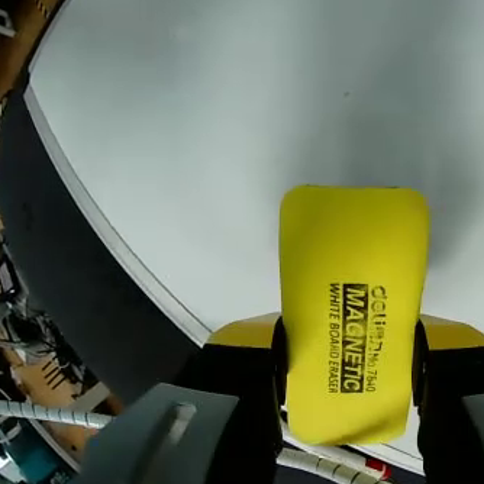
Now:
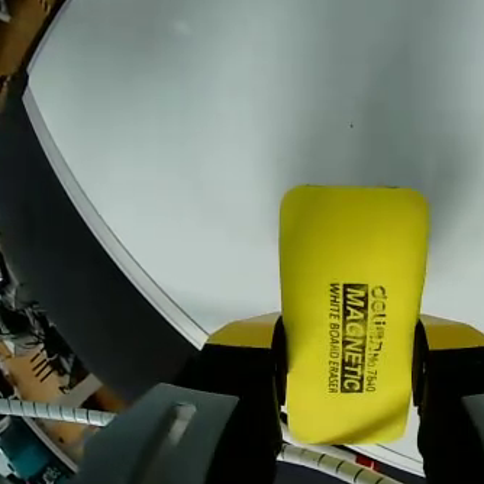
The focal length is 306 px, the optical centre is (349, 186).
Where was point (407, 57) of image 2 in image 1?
[403, 22]
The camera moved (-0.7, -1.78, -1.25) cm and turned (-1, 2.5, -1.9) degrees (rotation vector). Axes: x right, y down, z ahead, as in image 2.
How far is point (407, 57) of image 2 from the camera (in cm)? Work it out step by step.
In image 1: (403, 22)
Lens distortion: too large to triangulate
Depth by eye ≈ 15.9 cm
